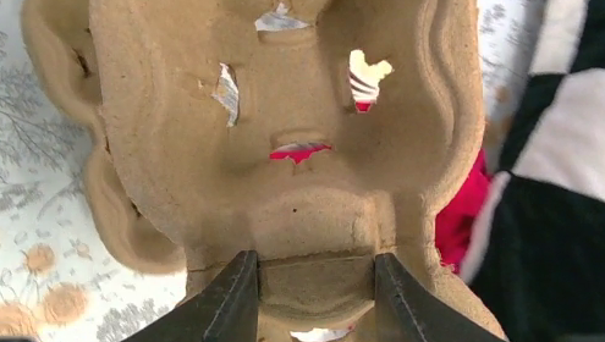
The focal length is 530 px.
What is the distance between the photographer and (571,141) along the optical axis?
19.39 inches

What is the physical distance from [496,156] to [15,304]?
0.48 metres

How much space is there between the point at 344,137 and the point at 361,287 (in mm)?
53

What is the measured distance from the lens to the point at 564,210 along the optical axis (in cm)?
45.5

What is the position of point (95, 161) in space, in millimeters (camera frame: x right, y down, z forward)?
(-134, -6, 349)

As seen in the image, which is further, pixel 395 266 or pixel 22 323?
pixel 22 323

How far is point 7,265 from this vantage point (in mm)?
388

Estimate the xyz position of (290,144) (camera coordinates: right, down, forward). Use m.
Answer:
(-0.004, -0.009, 0.180)

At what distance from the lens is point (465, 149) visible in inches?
5.61

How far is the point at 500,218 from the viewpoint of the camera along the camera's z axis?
48.6 cm

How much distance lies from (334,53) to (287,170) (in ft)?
0.14

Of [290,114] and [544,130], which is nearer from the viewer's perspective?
[290,114]

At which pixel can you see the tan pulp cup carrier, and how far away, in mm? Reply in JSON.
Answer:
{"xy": [285, 75], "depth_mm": 178}

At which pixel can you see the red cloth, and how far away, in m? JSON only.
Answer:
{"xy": [461, 214], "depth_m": 0.509}

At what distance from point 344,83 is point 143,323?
32.2 cm

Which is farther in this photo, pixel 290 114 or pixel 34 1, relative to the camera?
pixel 34 1

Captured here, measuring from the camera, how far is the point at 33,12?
344 millimetres

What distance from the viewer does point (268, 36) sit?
17.4 cm

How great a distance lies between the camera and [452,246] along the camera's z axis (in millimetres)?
494
